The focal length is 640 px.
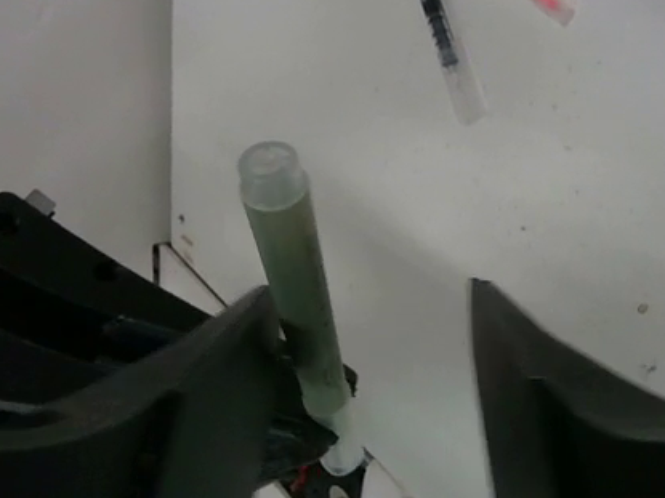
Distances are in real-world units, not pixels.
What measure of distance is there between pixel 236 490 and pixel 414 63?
28.7 cm

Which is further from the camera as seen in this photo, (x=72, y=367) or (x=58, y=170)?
(x=58, y=170)

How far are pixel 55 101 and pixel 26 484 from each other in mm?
656

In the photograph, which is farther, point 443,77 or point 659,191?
point 443,77

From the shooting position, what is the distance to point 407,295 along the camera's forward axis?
0.39 metres

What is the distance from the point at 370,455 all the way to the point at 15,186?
0.44m

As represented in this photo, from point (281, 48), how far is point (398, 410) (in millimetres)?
271

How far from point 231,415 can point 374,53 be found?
0.31 metres

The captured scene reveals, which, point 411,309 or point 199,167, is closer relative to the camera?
point 411,309

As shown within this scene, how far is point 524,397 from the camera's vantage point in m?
0.08

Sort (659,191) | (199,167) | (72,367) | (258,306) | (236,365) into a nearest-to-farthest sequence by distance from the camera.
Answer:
(236,365) → (258,306) → (72,367) → (659,191) → (199,167)

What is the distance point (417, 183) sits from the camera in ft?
1.21

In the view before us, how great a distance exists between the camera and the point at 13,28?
59.4 centimetres

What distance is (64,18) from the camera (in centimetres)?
61.2

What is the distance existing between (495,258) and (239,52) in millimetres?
302

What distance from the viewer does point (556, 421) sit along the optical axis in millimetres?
70

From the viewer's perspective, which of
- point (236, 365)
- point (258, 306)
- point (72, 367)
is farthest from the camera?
point (72, 367)

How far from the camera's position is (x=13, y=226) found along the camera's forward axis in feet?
0.65

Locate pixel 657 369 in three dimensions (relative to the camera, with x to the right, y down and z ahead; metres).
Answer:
(0.139, 0.052, 0.260)

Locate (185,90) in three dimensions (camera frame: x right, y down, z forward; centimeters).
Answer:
(-14.3, -15.6, 62.9)

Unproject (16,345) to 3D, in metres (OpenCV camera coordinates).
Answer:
(-0.084, 0.025, 0.179)

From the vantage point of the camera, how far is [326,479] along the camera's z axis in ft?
1.69

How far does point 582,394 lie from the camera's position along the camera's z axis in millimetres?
79
